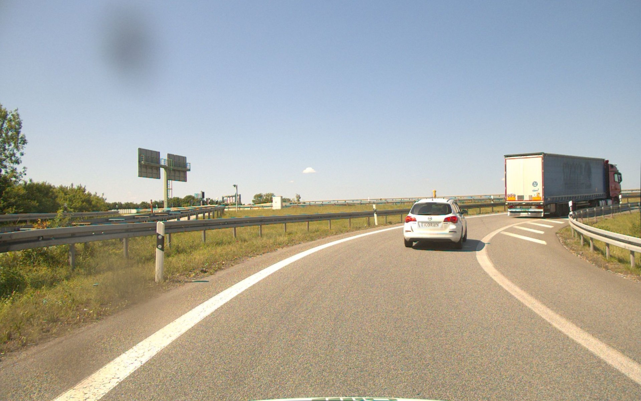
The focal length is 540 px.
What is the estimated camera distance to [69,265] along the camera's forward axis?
10442 millimetres

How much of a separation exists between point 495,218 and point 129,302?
99.3 feet

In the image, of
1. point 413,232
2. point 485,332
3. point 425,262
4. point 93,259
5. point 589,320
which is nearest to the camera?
point 485,332

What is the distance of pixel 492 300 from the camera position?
8595 millimetres

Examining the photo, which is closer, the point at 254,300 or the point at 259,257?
the point at 254,300

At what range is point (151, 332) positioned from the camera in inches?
240

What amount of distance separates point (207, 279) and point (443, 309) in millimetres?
4511

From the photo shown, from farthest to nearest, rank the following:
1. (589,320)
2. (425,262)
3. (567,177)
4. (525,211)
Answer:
(567,177)
(525,211)
(425,262)
(589,320)

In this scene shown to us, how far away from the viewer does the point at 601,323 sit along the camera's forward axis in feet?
23.3

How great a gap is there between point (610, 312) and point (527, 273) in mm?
3995

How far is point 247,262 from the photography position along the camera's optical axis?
1268 cm

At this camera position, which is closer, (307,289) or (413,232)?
(307,289)

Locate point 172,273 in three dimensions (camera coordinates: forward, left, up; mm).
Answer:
(9459, 2691, -1274)

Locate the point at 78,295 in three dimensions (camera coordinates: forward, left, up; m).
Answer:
(7.99, 3.66, -1.39)

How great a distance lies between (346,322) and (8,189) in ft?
98.2

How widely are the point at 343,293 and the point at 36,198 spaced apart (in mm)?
29697

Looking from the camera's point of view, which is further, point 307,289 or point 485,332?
point 307,289

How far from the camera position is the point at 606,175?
145 feet

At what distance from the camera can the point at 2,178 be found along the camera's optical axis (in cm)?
2959

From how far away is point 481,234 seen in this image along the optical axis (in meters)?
22.6

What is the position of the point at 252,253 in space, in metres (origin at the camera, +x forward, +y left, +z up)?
(14.56, 1.97, -1.44)

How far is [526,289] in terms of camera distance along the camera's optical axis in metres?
9.74

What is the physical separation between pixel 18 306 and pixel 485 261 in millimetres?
10641
